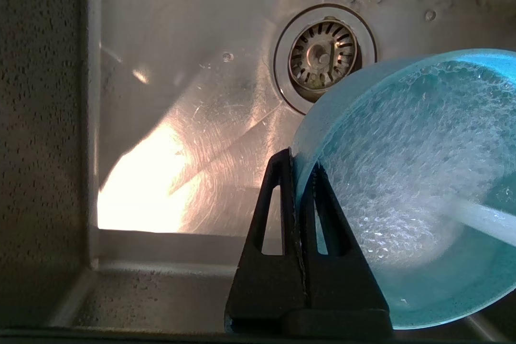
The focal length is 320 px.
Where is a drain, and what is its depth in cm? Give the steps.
Pixel: (325, 48)
Edge pixels: (276, 82), (362, 19)
Size in pixels = sqrt((362 - 276)^2 + (82 - 19)^2) = 107 px
True size ≈ 11.0 cm
Distance from the camera = focal length * true size / size in pixels = 320 * 11.0 / 107 = 32.9 cm
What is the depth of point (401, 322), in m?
0.134
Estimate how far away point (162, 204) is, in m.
0.353
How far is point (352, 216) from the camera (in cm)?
16.3
